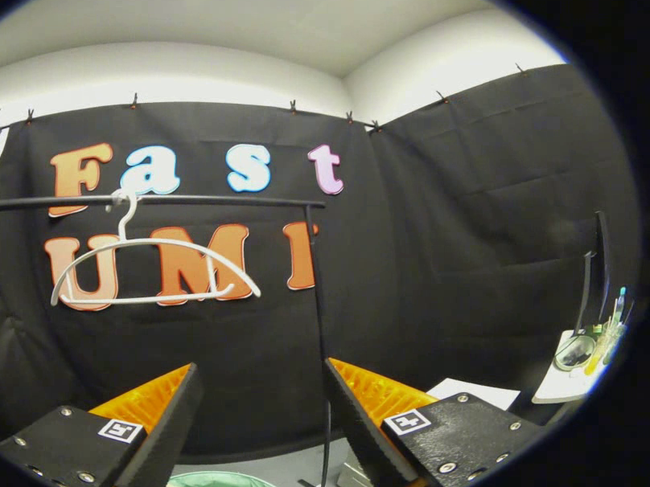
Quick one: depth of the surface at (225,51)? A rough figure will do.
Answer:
1.9 m
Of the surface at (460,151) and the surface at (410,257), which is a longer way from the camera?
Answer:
the surface at (410,257)
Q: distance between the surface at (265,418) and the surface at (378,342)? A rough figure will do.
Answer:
0.7 m
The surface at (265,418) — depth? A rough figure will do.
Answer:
0.9 m
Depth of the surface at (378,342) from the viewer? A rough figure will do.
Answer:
1.2 m
